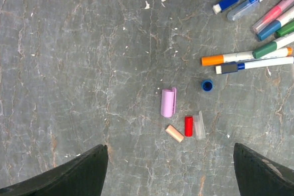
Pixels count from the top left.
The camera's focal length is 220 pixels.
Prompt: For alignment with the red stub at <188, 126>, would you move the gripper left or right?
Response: right

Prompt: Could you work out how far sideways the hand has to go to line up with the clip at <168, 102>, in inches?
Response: left: 0.1

